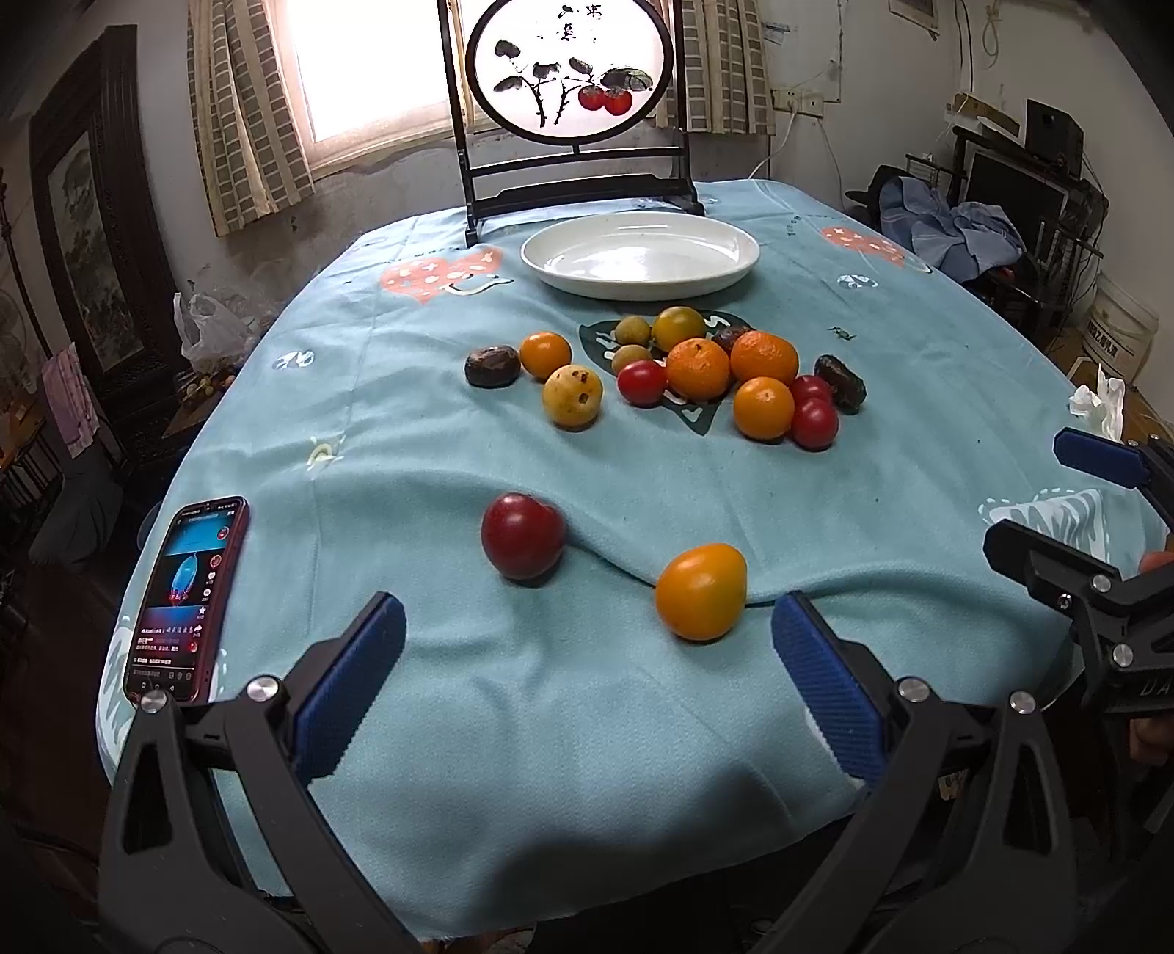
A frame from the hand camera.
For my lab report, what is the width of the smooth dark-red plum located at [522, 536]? 3.9cm.
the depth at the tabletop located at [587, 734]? 14.4cm.
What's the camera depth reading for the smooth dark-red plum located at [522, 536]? 19.3cm.
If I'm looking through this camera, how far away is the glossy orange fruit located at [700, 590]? 16.7cm.
